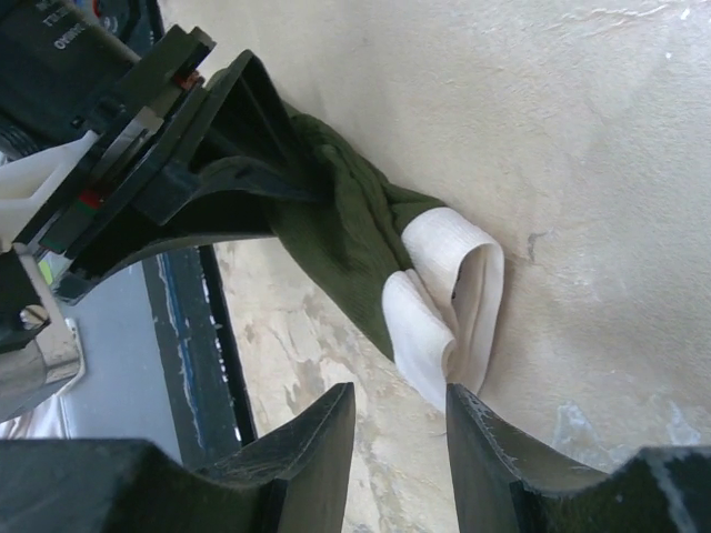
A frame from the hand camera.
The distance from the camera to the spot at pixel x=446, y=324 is 0.182 m.
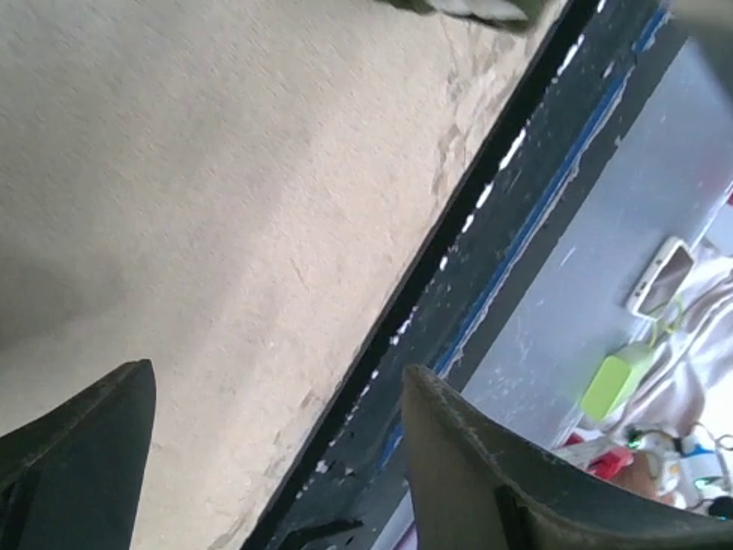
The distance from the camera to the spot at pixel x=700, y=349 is 1.034 m.
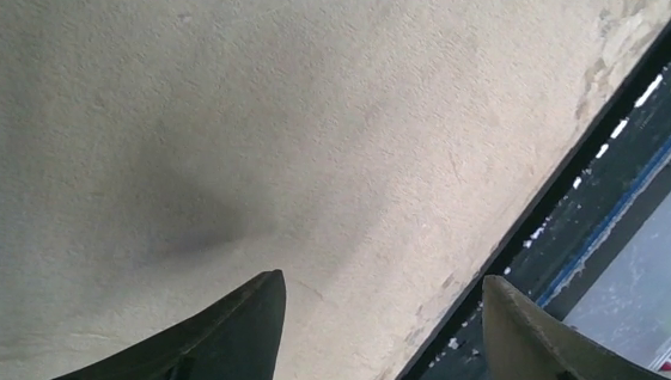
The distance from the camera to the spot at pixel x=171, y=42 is 0.120 m.
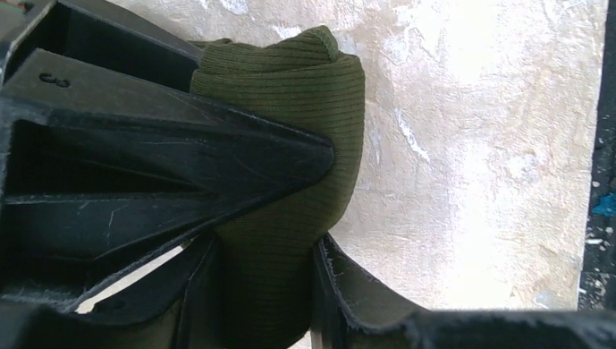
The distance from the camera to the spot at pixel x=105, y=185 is 0.094 m.
